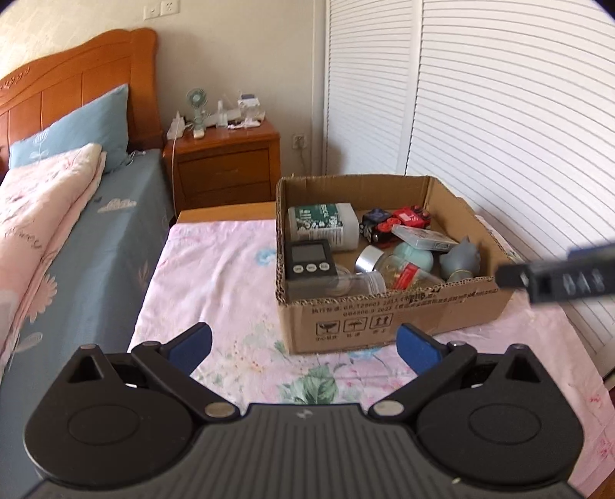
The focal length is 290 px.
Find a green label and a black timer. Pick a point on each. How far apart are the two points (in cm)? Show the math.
Green label: pixel (323, 225), depth ≈ 33.2 cm
Black timer: pixel (308, 263), depth ≈ 30.3 cm
Difference in the image plane ≈ 4.8 cm
Depth difference = 33.2 - 30.3 = 2.9 cm
Total distance = sqrt(difference in the image plane^2 + depth difference^2) = sqrt(4.8^2 + 2.9^2) = 5.6 cm
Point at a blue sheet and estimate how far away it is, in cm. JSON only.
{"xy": [77, 246], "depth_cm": 53.8}
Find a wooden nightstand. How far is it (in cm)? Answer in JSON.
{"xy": [227, 165], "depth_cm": 107.0}
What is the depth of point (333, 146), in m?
1.395
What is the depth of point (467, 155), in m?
0.568
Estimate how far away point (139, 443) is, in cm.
4.3
